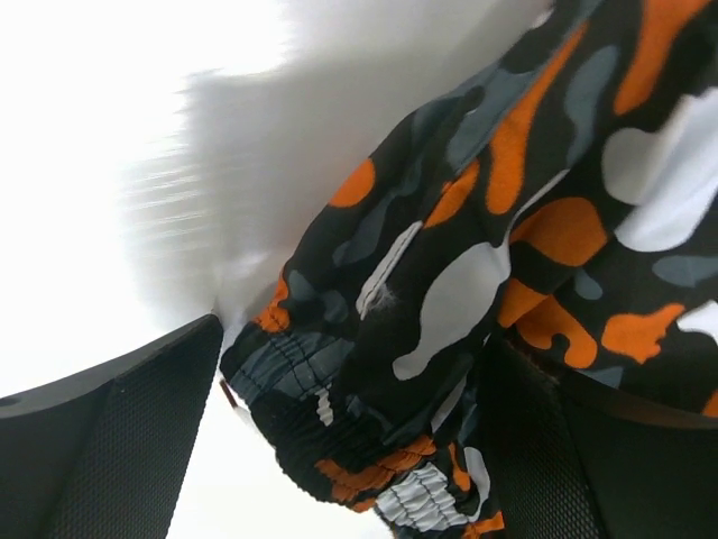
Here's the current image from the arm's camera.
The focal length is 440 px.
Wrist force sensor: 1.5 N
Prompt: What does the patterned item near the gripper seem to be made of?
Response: It seems to be made of a thin, smooth fabric.

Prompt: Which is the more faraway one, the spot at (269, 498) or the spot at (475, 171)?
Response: spot at (269, 498)

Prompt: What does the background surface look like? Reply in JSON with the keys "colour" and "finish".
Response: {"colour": "white", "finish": "shiny"}

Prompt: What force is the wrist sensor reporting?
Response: The wrist sensor is reporting a force of 1.5 N.

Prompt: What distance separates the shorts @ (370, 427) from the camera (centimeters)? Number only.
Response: 11.3

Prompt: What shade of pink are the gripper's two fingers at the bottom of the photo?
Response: The gripper's fingers aren't pink; they are black or dark grey.

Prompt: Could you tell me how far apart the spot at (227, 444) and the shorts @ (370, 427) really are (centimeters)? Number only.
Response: 9.6

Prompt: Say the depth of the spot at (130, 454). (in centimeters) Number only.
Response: 9.1

